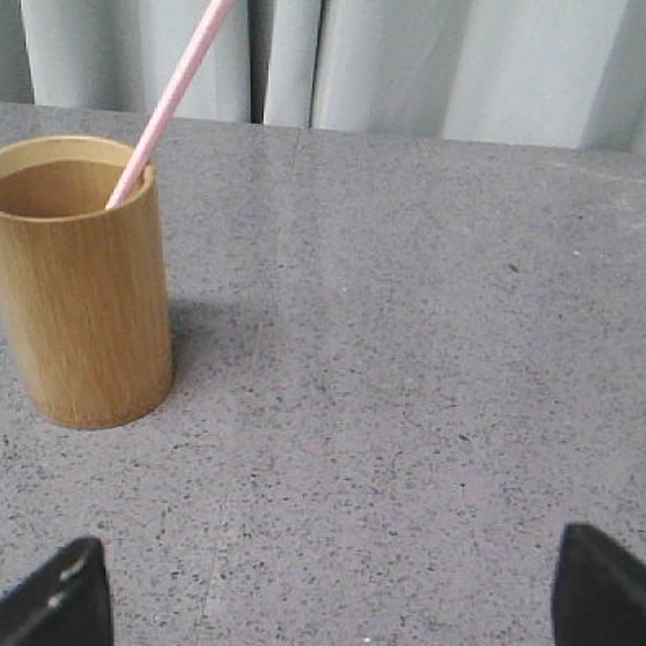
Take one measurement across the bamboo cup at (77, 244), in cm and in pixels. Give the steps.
True size ≈ 14.6 cm
Edge pixels: (46, 138), (129, 420)
Apparent size = √((129 - 46)² + (420 - 138)²) = 294 px
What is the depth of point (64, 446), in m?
0.41
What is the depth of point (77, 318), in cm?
36.9
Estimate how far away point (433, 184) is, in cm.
63.7
